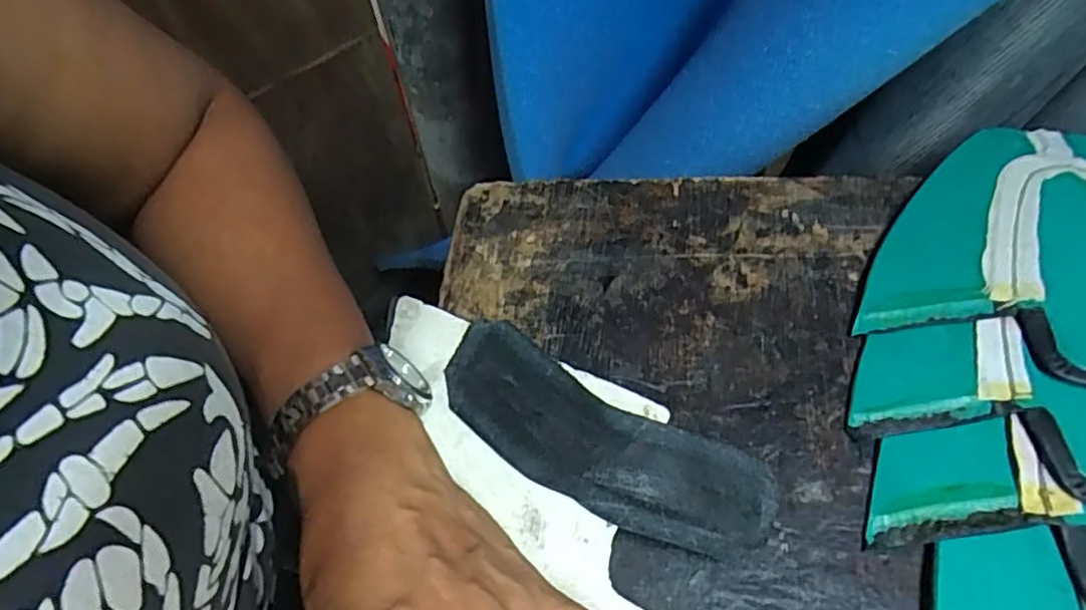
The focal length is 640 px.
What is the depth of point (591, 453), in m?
0.267
